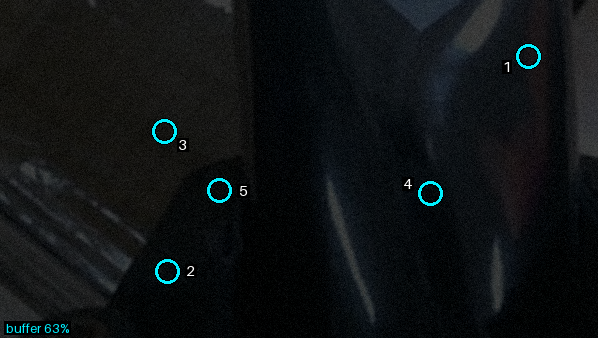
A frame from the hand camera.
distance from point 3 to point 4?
19 centimeters
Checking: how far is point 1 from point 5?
4 centimeters
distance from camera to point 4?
7 centimeters
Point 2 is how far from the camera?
7 centimeters
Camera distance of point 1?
8 centimeters
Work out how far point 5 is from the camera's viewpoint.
9 centimeters
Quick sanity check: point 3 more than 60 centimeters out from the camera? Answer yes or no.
no
